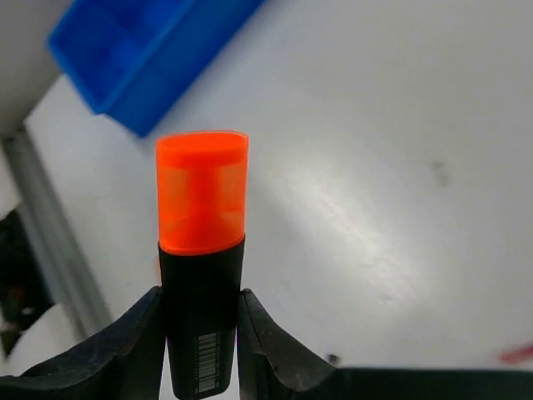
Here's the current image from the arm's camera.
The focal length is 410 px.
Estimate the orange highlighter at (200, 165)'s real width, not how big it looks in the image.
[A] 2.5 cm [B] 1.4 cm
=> [A] 2.5 cm
